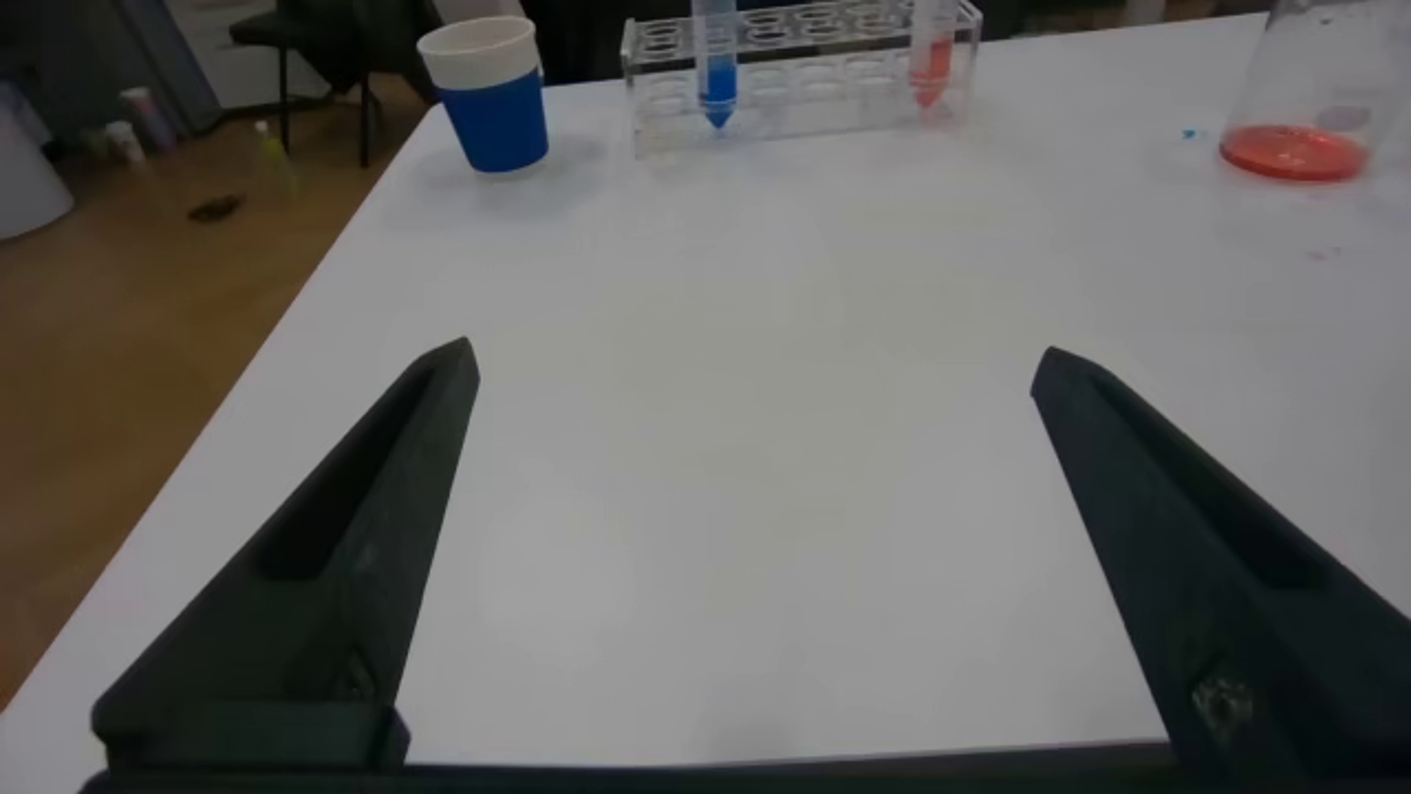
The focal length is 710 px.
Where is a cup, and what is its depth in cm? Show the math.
Location: (477, 54)
Endpoints: (445, 102), (541, 89)
Span in pixels = √((541 − 445)² + (102 − 89)²) = 97 px
Physical span ≈ 6.3 cm
Depth = focal length × physical span ÷ span in pixels = 710 × 6.3 ÷ 97 = 46.1 cm
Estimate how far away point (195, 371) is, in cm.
158.5
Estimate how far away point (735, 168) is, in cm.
48.5
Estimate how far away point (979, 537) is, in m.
0.258
